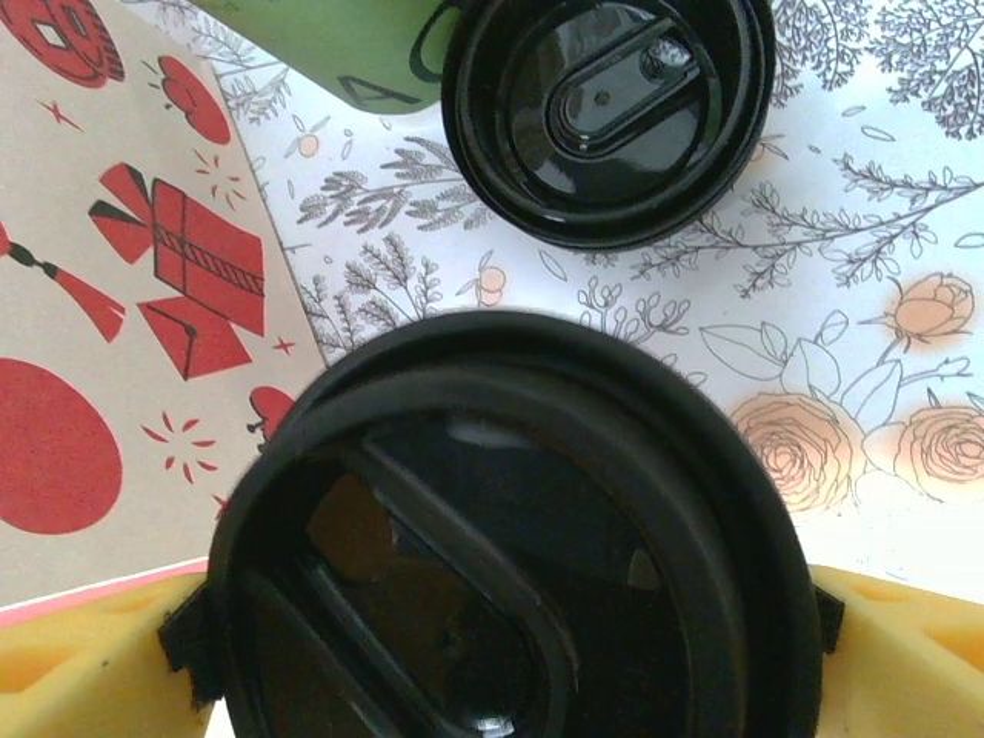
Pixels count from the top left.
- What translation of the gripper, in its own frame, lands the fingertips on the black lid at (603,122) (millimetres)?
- Right: 32 mm, up: 63 mm and forward: 124 mm
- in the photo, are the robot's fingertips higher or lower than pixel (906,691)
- Higher
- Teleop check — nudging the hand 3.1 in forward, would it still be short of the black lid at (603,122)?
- Yep
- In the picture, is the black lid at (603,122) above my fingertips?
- Yep
